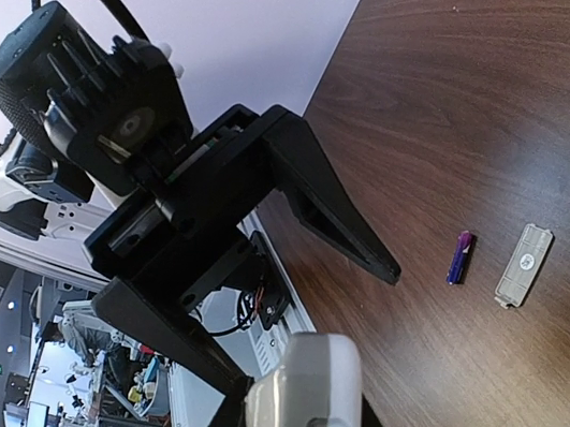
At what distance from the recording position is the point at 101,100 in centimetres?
8.1

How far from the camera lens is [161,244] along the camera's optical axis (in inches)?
6.34

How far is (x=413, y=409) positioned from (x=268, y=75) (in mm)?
568

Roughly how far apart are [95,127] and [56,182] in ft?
0.542

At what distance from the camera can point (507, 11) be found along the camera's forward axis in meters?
0.274

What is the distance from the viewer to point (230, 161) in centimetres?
14.6

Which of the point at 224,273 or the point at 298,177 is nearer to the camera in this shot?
the point at 298,177

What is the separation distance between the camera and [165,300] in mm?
163

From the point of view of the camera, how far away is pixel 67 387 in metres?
2.938

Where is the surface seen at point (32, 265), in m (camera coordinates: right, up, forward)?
(-0.546, -0.118, 0.655)

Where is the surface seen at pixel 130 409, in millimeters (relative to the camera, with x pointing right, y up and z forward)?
(-1509, -1932, 3005)

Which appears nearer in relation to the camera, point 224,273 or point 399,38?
point 224,273

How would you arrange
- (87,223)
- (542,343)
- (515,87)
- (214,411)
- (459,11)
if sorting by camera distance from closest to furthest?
(542,343) < (515,87) < (459,11) < (87,223) < (214,411)

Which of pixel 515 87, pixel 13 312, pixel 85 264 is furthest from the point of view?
pixel 13 312

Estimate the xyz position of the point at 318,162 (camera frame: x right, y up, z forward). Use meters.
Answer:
(0.013, 0.020, 0.145)

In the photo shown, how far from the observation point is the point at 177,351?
12.7 centimetres

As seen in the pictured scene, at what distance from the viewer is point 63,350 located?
3332mm

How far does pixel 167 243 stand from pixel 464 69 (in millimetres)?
323

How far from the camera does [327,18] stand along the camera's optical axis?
599 mm

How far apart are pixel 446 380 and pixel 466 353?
0.090ft

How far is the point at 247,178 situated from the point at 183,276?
59mm

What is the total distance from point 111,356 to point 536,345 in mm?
3652

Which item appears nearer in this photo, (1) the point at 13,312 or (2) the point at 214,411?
(2) the point at 214,411
